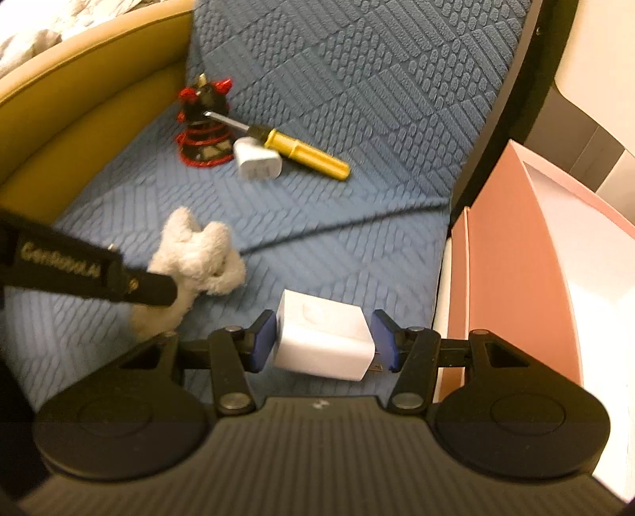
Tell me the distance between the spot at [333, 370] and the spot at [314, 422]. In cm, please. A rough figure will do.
~8 centimetres
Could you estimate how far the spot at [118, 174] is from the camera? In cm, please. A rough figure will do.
~31 centimetres
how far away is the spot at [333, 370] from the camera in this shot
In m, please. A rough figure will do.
~0.13 metres
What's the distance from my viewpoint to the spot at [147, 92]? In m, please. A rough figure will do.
~0.29 metres
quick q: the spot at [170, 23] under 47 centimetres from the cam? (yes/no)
yes
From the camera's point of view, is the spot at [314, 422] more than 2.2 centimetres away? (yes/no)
yes
